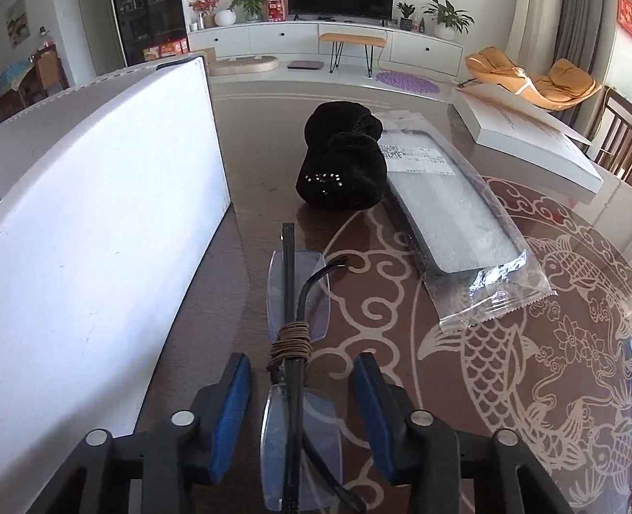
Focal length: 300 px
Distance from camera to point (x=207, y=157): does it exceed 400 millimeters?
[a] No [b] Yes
[a] No
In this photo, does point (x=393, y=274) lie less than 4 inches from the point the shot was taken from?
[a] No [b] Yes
[a] No
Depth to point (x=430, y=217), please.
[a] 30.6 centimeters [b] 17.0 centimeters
[b] 17.0 centimeters
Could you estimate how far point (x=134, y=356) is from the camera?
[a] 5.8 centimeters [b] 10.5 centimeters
[b] 10.5 centimeters
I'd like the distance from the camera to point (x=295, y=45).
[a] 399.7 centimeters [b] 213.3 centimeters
[b] 213.3 centimeters
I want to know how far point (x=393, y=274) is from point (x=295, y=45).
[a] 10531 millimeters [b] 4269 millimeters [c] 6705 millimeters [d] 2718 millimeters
[d] 2718 millimeters
